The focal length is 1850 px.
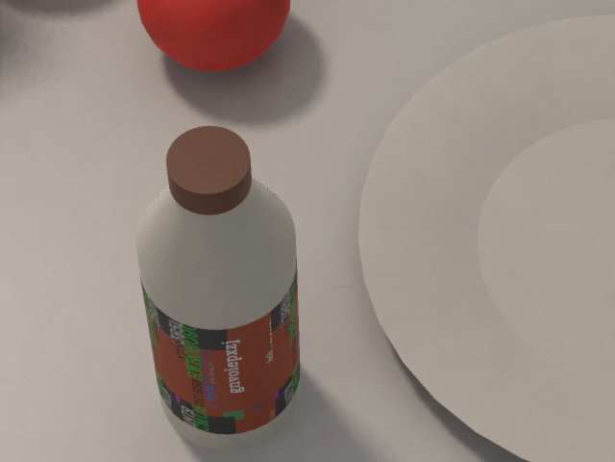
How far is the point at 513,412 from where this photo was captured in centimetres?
77.1

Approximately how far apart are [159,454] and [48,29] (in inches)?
9.50

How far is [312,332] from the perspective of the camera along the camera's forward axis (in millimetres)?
809

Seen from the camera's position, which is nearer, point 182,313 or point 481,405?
point 182,313

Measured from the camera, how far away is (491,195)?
33.21 inches

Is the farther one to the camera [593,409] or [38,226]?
[38,226]

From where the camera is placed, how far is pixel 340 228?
0.839 meters

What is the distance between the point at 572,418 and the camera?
771mm

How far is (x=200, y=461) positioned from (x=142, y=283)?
0.104 m

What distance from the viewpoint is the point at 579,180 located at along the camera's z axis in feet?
2.781

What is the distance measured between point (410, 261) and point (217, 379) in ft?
0.418

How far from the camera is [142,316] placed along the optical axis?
0.815m

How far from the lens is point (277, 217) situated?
0.688m

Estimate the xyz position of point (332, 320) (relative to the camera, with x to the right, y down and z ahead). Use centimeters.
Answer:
(1.1, 3.9, 81.2)

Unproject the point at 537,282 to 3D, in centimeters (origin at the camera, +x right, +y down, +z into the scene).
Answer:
(10.2, 2.3, 81.7)

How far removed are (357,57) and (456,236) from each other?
117 mm

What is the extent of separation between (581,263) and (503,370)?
7.0cm

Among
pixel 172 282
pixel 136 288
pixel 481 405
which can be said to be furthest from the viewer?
pixel 136 288

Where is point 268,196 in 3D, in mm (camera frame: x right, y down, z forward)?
(-14, -13, 689)

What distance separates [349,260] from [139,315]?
97mm

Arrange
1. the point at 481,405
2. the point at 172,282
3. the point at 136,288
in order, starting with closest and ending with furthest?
the point at 172,282, the point at 481,405, the point at 136,288

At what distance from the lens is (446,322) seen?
0.798 m
